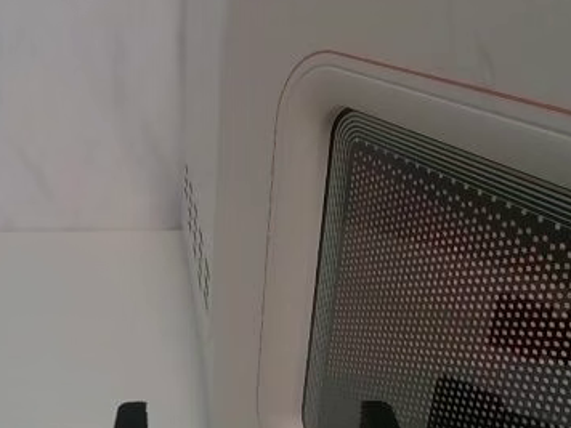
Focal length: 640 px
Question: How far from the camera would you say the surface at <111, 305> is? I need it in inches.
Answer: 17.5 inches

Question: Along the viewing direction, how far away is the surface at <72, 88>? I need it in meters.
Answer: 0.508 meters

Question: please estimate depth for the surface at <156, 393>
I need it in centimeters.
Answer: 35.9 centimeters

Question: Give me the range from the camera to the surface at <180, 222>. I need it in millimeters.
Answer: 577 millimeters

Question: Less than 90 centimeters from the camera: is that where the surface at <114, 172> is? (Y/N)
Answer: Y

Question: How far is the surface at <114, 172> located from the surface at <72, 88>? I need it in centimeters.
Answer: 8.1 centimeters

